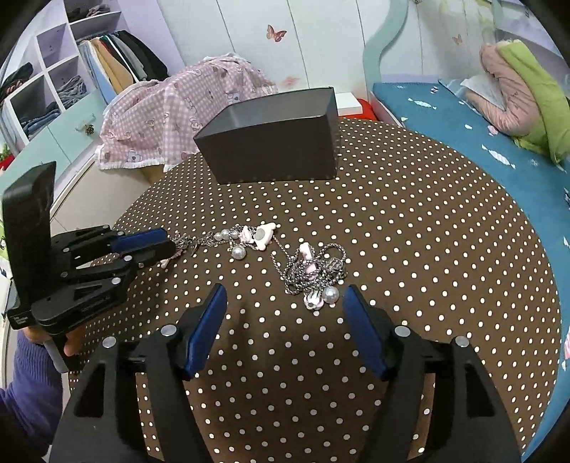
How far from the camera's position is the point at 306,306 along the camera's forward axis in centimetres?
14.1

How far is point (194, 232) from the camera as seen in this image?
0.709ft

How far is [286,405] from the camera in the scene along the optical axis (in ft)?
0.332

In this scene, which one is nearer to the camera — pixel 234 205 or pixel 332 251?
pixel 332 251

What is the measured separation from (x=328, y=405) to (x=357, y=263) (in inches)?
3.88

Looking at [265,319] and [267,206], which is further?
[267,206]

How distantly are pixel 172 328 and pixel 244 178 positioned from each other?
0.641ft

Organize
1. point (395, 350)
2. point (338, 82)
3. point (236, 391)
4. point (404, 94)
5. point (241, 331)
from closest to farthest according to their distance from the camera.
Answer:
1. point (395, 350)
2. point (236, 391)
3. point (241, 331)
4. point (404, 94)
5. point (338, 82)

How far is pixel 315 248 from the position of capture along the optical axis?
167 millimetres

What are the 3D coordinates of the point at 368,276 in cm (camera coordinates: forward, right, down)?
(14.1, 5.7, 3.0)

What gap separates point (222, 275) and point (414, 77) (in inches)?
63.83

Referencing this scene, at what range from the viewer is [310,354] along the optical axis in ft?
0.391

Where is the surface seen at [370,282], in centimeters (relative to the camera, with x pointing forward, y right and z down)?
(13.8, 5.8, 3.4)

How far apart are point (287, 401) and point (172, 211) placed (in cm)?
24.5

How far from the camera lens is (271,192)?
0.221 metres

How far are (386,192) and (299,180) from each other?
0.291ft

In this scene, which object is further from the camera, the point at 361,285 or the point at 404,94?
the point at 404,94

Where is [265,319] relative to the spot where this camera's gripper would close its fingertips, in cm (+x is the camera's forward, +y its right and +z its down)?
(1.2, -1.4, 2.3)

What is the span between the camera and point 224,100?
2.881 ft

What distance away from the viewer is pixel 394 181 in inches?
7.41

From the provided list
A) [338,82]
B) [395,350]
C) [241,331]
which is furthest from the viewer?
[338,82]

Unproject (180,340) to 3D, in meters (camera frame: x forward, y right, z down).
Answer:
(0.070, -0.040, 0.041)

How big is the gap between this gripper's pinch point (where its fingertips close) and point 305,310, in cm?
2.2

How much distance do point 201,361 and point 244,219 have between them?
0.493 ft

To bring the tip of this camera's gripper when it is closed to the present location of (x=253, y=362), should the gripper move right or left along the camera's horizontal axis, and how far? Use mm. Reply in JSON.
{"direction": "left", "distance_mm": 22}

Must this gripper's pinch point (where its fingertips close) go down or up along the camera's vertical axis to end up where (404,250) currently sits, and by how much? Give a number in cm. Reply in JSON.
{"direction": "up", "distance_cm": 2.3}

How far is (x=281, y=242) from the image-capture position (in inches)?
7.04
